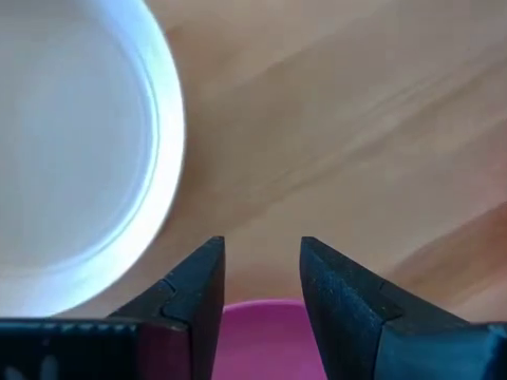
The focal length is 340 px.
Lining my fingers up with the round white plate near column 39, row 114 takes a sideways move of 5 inches left.
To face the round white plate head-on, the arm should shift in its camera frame up.
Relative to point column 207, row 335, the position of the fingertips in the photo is higher.
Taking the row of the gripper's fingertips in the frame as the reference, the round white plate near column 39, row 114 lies above it.
